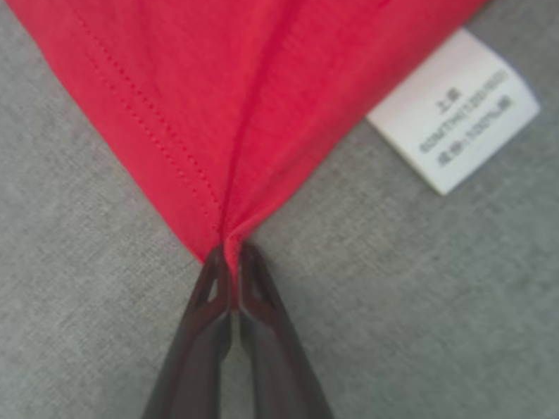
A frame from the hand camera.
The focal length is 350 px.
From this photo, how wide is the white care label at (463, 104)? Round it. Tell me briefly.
That'd be about 3 cm.
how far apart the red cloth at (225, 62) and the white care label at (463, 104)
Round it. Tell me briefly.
Just about 5 cm.
